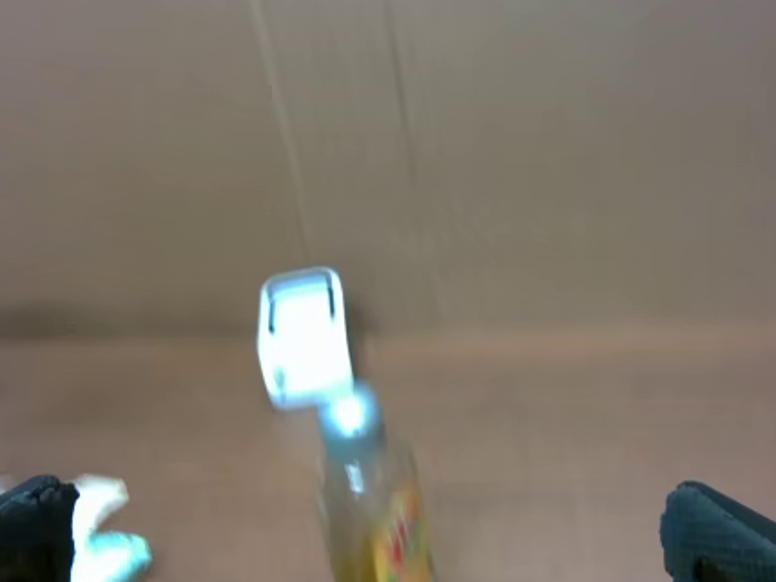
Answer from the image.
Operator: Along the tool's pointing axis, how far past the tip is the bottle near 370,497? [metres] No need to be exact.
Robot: 0.14
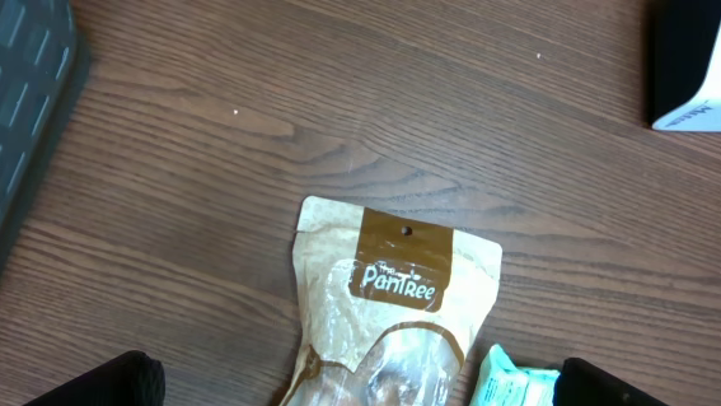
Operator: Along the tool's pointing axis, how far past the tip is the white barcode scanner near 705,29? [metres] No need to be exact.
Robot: 0.24
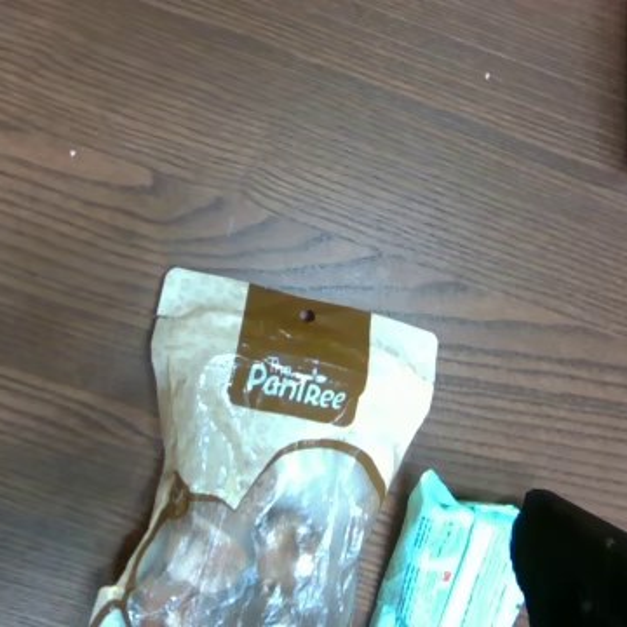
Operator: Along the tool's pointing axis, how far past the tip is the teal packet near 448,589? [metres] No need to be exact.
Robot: 0.13
